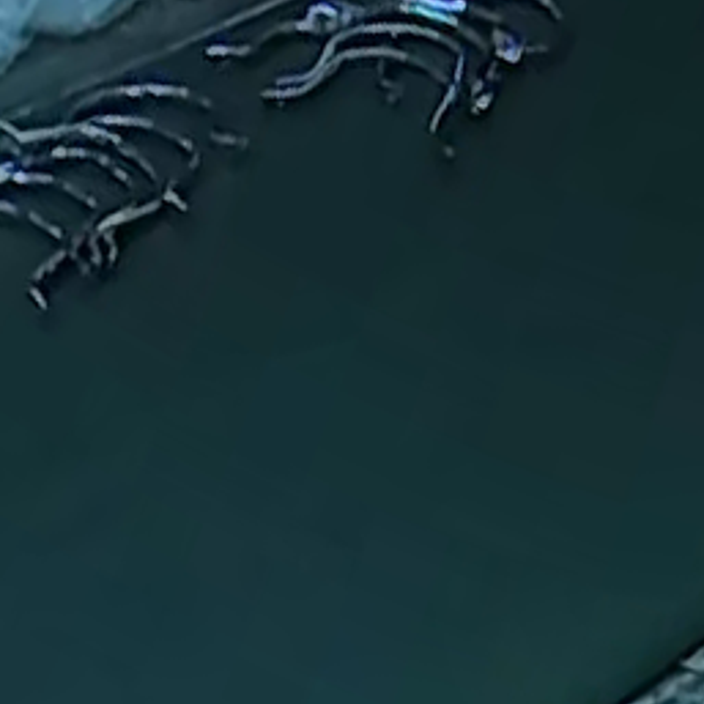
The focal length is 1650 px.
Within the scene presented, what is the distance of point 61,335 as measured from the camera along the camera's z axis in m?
0.778

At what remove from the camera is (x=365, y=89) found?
88.3 centimetres

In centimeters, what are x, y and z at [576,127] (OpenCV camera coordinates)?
(13.4, -13.4, 99.0)

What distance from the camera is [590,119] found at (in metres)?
0.983

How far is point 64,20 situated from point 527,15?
0.870 ft

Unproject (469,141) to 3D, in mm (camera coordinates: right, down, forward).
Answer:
(62, -110, 868)

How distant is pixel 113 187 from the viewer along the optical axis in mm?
843

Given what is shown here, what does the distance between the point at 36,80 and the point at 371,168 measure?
0.201 metres

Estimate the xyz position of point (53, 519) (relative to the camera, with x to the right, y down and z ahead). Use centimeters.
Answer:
(-12.7, 7.1, 70.1)

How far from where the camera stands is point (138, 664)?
0.648 metres

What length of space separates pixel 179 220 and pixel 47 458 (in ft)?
0.526

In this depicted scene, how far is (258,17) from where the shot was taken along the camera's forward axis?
93.7 cm

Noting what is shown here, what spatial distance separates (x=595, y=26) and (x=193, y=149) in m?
0.238

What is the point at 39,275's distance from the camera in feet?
2.568

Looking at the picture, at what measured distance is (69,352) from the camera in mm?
777

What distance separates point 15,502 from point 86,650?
0.265 ft

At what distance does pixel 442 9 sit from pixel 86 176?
231 millimetres

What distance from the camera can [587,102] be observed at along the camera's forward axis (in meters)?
0.973
